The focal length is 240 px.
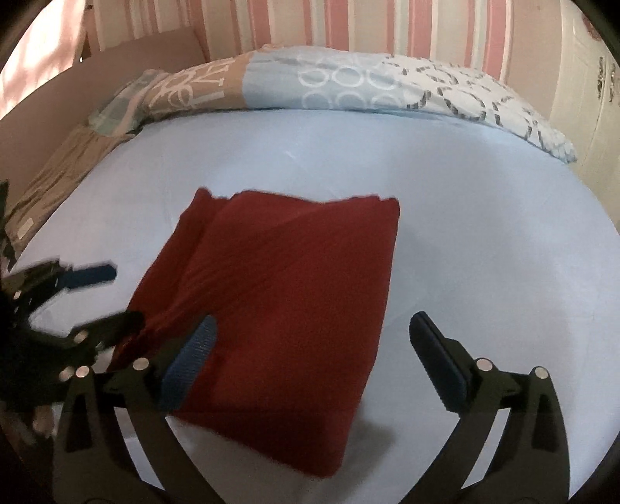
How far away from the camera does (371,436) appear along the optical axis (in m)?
0.150

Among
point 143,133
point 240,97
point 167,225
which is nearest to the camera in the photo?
point 167,225

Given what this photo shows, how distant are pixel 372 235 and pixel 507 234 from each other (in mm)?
269

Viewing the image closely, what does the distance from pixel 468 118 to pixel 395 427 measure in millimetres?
765

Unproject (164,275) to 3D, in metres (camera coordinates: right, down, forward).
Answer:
(-0.138, 0.026, 0.197)

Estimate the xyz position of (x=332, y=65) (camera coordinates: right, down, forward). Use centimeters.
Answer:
(6.9, -55.8, 57.4)

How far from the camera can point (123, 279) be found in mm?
266

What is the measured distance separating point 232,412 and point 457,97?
0.831m

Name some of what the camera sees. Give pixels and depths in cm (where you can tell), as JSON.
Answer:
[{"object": "garment", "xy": [279, 310], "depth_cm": 16.4}, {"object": "patterned duvet", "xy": [348, 81], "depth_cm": 56.5}, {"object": "wall", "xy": [348, 23]}, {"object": "light blue bedsheet", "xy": [484, 252], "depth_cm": 26.5}, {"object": "tan cloth", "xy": [58, 178]}]

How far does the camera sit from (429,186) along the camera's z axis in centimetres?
35.8

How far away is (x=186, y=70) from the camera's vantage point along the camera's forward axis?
732mm

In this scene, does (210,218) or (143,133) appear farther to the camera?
(143,133)

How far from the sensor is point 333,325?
0.491 feet

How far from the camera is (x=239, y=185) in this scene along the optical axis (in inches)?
15.18

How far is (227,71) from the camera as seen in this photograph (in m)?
0.638

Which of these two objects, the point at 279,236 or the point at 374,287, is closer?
the point at 374,287

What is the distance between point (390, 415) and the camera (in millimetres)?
161

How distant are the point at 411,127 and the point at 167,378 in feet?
2.187
